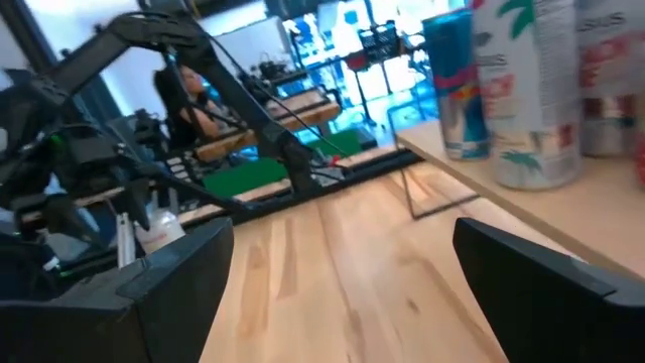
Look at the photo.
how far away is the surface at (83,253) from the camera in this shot 0.778 m
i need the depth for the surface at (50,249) 0.707 m
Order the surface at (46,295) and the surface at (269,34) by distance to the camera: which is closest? The surface at (46,295)
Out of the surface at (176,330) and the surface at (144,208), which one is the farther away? The surface at (144,208)
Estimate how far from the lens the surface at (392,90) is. 3.927 m
